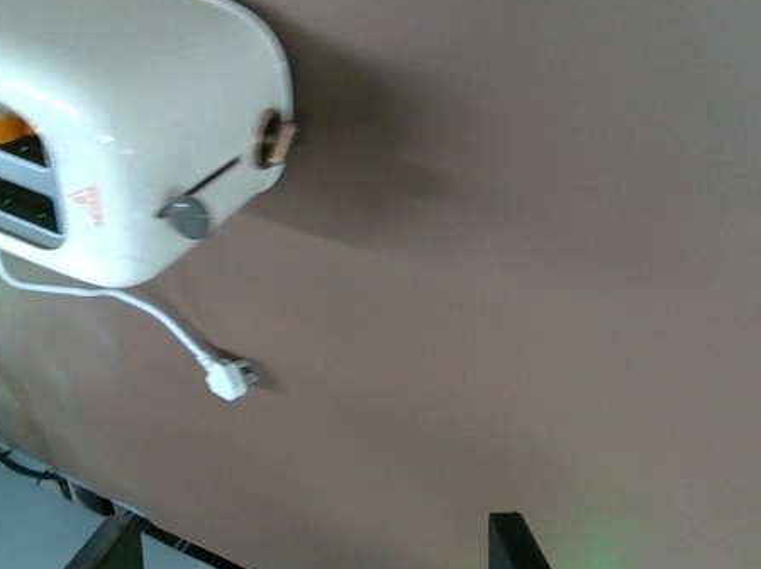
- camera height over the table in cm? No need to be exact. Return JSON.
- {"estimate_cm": 38}
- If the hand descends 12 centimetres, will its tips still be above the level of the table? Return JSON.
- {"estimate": true}
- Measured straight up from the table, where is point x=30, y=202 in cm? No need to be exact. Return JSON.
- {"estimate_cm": 15}
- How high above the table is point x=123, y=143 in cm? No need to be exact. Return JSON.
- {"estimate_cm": 15}
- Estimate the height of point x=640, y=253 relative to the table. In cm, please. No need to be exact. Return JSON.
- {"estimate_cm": 0}
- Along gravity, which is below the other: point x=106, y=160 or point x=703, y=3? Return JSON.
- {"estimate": "point x=703, y=3"}
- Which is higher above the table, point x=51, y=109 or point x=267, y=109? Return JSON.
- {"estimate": "point x=51, y=109"}
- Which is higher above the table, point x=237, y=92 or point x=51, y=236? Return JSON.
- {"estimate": "point x=51, y=236"}
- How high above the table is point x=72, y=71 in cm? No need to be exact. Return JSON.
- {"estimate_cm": 14}
